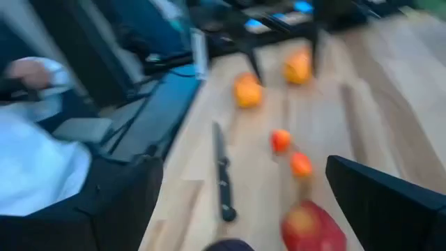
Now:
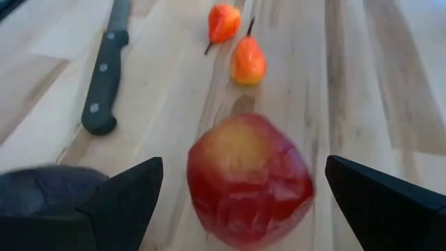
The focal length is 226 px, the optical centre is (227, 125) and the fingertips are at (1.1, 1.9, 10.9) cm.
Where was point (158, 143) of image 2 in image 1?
[261, 222]
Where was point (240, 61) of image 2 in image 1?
[295, 167]
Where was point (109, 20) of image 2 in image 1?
[216, 152]
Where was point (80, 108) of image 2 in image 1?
[215, 207]
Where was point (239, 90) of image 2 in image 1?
[299, 182]
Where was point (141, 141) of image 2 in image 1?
[252, 223]
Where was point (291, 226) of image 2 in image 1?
out of view
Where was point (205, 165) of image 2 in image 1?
[289, 230]
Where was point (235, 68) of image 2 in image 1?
[293, 170]
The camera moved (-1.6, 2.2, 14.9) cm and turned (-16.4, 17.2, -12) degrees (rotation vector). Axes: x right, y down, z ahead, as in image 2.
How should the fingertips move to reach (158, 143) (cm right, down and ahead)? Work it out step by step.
Match in image 1: (261, 222)
Lens distortion: small
Without the rotation = (261, 222) rotated by (16.4, -17.2, 12) degrees = (180, 150)
Parallax in x = 180 - 158 = 22 px
Pixels from centre = 180 - 227 = -47 px
Depth = (focal length × move right - pixels from centre × move ahead) / parallax = (226 × (-1.6) - (-47) × 14.9) / 22 = (-361.6 - (-700.3)) / 22 = 338.7 / 22 = 15.4 cm
Right of the camera = (x - centre x) × depth / focal length = (158 - 227) × 15.4 / 226 = -4.7 cm
Down from the camera = (y - centre y) × depth / focal length = (143 - 125) × 15.4 / 226 = 1.2 cm
Offset = (right, down, depth) - fingertips = (-4.7, 1.2, 15.4) - (1.1, 1.9, 10.9) = (-5.8, -0.7, 4.5) cm
Between the fingers? no
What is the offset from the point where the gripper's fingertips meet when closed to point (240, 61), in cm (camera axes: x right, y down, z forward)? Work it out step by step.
Match in image 1: (295, 167)
Lens distortion: small
Without the rotation = (295, 167) rotated by (16.4, -17.2, 12) degrees = (222, 107)
Parallax in y = 107 - 61 = 46 px
Pixels from centre = 107 - 125 = -18 px
Depth = (focal length × move down - pixels from centre × move ahead) / parallax = (226 × 2.2 - (-18) × 14.9) / 46 = (497.2 - (-268.2)) / 46 = 765.4 / 46 = 16.6 cm
Right of the camera = (x - centre x) × depth / focal length = (240 - 227) × 16.6 / 226 = 1.0 cm
Down from the camera = (y - centre y) × depth / focal length = (61 - 125) × 16.6 / 226 = -4.7 cm
Offset = (right, down, depth) - fingertips = (1.0, -4.7, 16.6) - (1.1, 1.9, 10.9) = (-0.1, -6.6, 5.7) cm
Between the fingers? no
